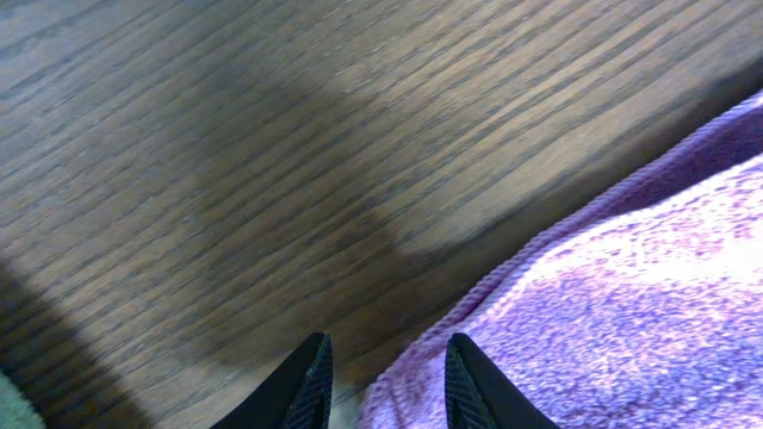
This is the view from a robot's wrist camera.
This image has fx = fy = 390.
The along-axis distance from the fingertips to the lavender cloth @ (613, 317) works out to 2.2 cm.
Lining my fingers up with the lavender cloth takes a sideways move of 7.2 cm to the right.
